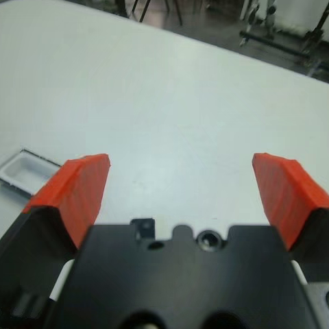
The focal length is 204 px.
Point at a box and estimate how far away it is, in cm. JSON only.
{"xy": [25, 172], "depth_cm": 25.9}
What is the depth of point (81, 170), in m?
0.088
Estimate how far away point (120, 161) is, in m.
0.290
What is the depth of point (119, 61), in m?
0.459
